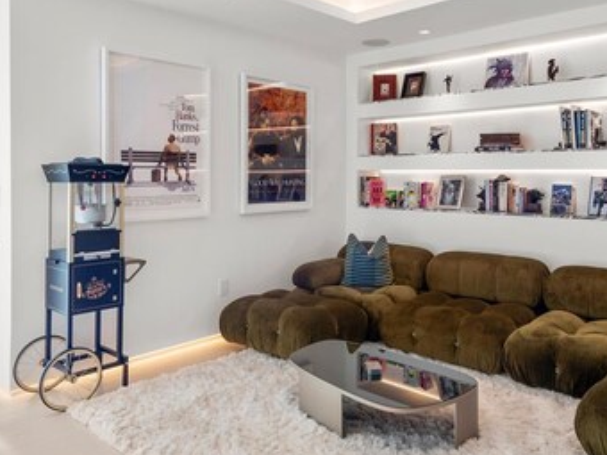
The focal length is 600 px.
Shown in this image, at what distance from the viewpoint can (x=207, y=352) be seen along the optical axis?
4.61m

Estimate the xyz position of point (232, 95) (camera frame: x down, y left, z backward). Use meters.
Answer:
(-1.08, 0.57, -4.97)

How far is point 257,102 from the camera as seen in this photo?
17.0 ft

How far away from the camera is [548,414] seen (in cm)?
325

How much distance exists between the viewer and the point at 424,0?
4295 mm

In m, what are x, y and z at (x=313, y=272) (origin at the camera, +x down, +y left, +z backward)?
(0.39, -0.09, -5.14)

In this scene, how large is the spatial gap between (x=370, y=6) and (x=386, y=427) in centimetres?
333

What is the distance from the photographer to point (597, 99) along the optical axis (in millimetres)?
4315

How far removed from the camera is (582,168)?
442 cm

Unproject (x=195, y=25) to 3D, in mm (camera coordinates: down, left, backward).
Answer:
(-1545, 819, -4679)

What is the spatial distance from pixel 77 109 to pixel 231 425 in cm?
231

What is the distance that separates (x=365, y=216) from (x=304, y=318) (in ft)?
6.83

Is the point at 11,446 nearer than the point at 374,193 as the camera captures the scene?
Yes

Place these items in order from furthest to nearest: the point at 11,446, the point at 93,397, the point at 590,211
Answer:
the point at 590,211 → the point at 93,397 → the point at 11,446

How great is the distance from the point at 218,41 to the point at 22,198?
6.45ft

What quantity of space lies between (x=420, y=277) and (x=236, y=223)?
1.64m

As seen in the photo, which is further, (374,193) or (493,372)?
(374,193)

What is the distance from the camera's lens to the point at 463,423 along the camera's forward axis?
9.60 ft

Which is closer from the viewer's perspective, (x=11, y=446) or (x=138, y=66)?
(x=11, y=446)

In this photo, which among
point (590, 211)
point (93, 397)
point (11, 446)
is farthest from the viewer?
point (590, 211)

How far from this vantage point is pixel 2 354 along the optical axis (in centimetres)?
390

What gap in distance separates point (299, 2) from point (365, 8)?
0.82m

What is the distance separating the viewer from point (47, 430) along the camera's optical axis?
3305 millimetres
